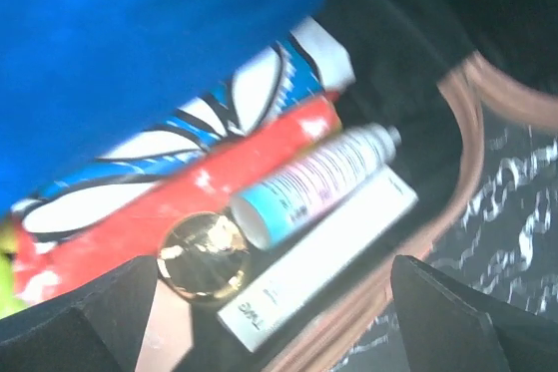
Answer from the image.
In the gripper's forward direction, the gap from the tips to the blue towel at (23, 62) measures 6.1 inches.
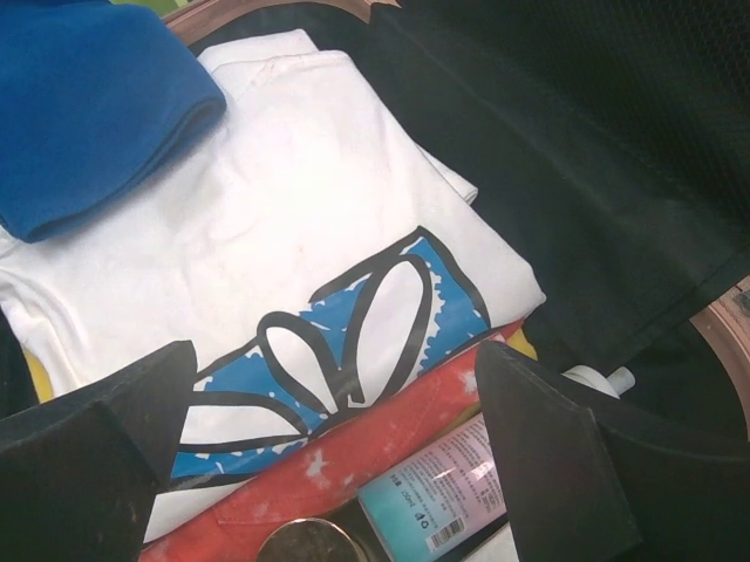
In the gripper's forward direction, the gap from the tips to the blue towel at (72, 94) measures 7.6 inches.
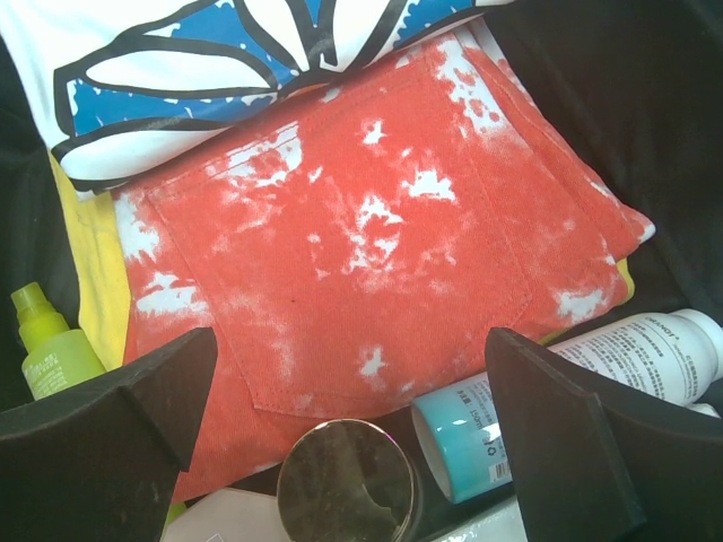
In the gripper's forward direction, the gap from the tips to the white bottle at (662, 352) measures 0.9 inches.
